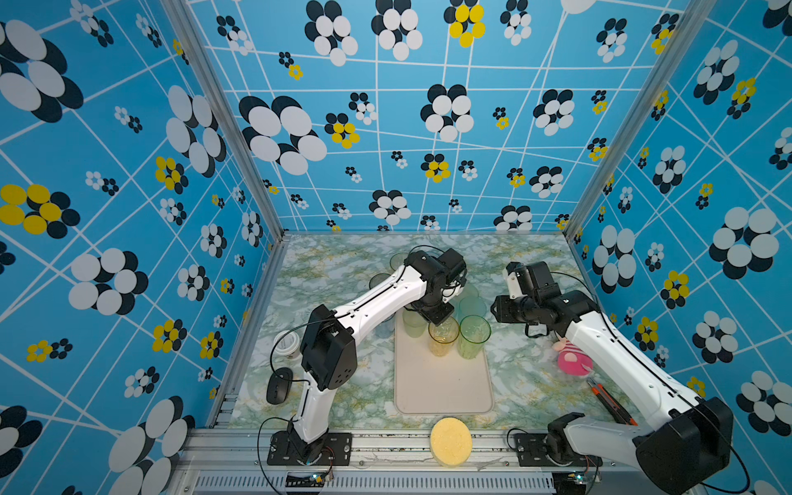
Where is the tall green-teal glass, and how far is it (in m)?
(474, 305), 0.883 m
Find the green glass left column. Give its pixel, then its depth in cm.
(472, 327), 84.5 cm
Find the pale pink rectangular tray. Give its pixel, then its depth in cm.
(429, 383), 84.4 cm
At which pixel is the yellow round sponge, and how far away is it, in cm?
(451, 444), 73.2 cm
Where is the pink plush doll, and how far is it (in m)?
(572, 360), 0.830 m
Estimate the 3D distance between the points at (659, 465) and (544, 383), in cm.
44.1
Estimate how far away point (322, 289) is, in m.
1.07
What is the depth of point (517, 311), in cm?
68.9
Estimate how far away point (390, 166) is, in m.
1.05
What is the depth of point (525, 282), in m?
0.64
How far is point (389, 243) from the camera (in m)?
1.20
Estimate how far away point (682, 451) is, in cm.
38.3
